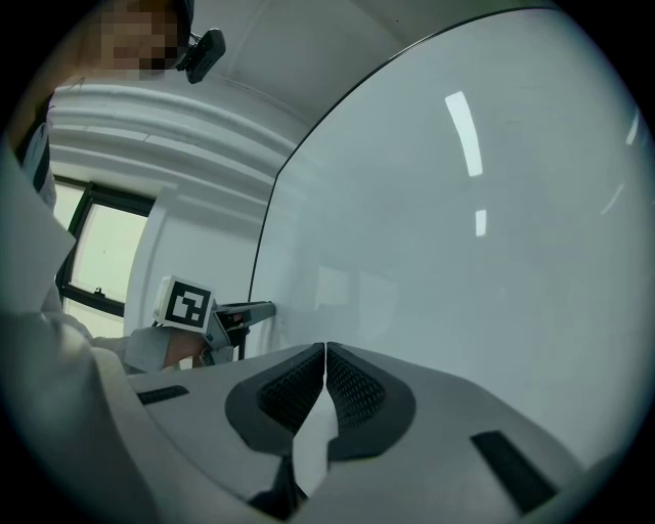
> Pick the farther one: the spot at pixel 348,222 or the spot at pixel 212,282.
[1] the spot at pixel 212,282
[2] the spot at pixel 348,222
1
> Depth comparison between the spot at pixel 368,134 and the spot at pixel 379,311: which is farther?
[1] the spot at pixel 379,311
[2] the spot at pixel 368,134
2
> Along the viewing direction, how far away is the spot at pixel 377,136?
[1] 0.112 meters
[2] 0.170 meters
2
> Give me the depth of the spot at pixel 424,298.
[1] 0.176 meters
[2] 0.097 meters
2
> So how far away from us is the spot at pixel 449,329 in this picture?
[1] 0.078 meters
[2] 0.038 meters
1
